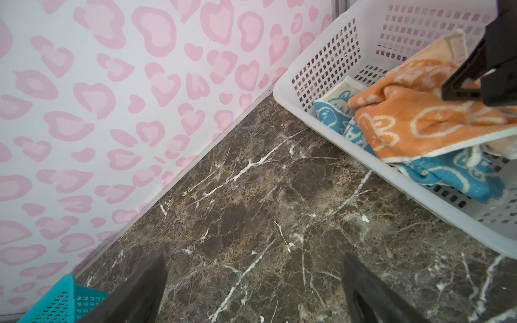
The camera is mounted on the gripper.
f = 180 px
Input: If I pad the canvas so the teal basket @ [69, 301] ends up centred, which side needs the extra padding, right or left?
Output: left
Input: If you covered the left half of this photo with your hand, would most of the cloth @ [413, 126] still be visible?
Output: yes
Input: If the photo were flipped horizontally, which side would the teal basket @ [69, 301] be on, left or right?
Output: right
